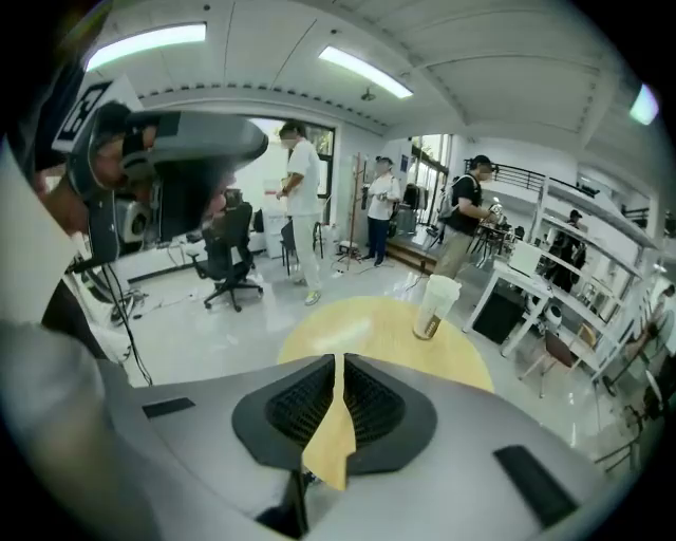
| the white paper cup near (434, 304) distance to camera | 0.38 m |
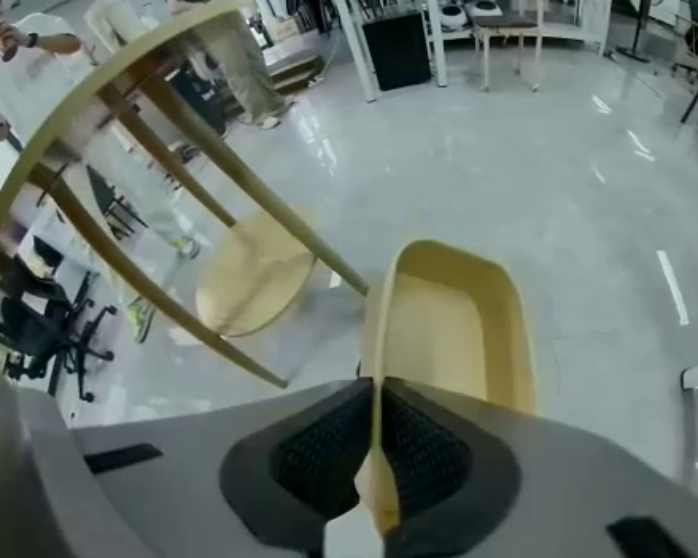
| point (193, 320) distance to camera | 0.47 m |
